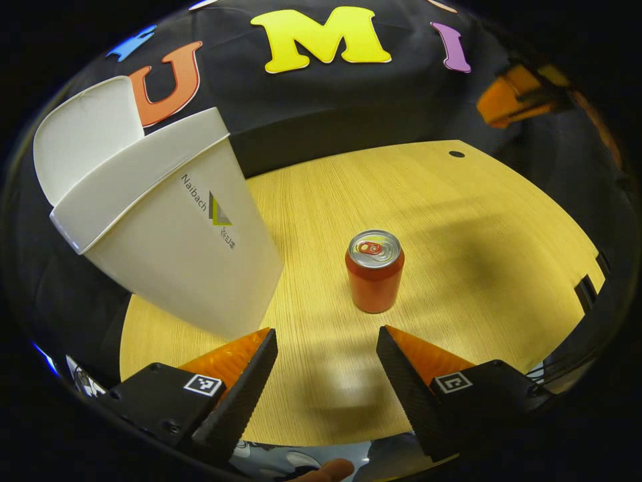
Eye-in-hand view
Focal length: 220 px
Q: Tell me: the pop can at (374, 270) or the bin at (170, 227), which is nearer the camera?
A: The bin.
Q: Is it the case that the surface at (420, 299) lies farther from the camera than the surface at (167, 165)?
A: Yes.
Q: Guess how far the surface at (365, 322) is from the lens. Give it in centimeters. Round it. Spell it out.
A: Twenty-five centimetres.
Q: How much distance separates the camera from the surface at (348, 142) in centimeters? Round it. Spell it out.
A: Fifty-seven centimetres.
Q: How far back from the lens is the surface at (270, 90) in centimeters? Round it. Spell it out.
A: Forty-one centimetres.
Q: Based on this photo, what's the distance between the surface at (420, 299) and the pop can at (374, 270) in centimeters? Round it. Spell it out.
A: Twelve centimetres.
Q: How far back from the lens is the surface at (468, 291) in centimeters? Round it. Spell it out.
A: Twenty-three centimetres.
